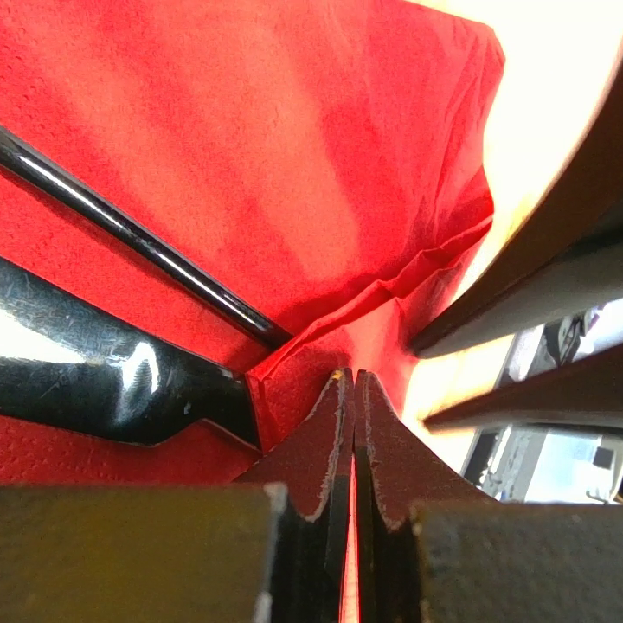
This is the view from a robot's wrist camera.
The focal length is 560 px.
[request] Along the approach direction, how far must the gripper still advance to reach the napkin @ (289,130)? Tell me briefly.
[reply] Along the tool axis, the napkin @ (289,130) sits beyond the tool tip by 0.027m.
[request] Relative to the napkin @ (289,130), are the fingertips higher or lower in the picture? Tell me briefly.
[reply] In the picture, the fingertips appear lower than the napkin @ (289,130).
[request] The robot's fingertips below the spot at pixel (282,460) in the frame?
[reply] No.
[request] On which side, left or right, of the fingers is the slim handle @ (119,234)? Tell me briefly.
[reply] The lateral correction needed for the slim handle @ (119,234) is to the left.
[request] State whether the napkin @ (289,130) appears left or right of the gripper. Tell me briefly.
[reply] Relative to the end effector, the napkin @ (289,130) falls on the left.
